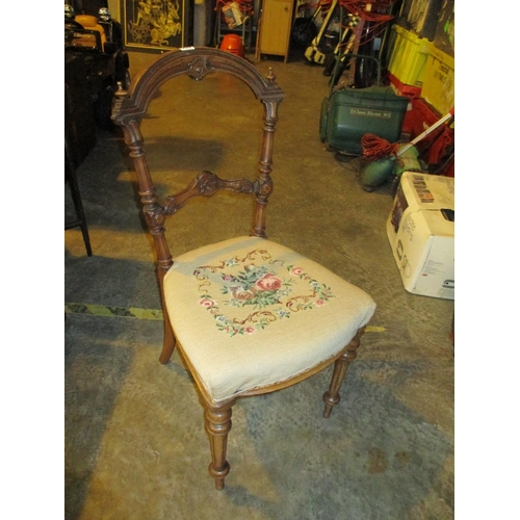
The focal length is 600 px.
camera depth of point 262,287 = 140.3 cm.
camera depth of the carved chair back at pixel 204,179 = 139.1 cm.
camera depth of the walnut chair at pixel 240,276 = 142.8 cm.
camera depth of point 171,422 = 158.5 cm.
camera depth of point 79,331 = 182.6 cm.
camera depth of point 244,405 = 165.4 cm.
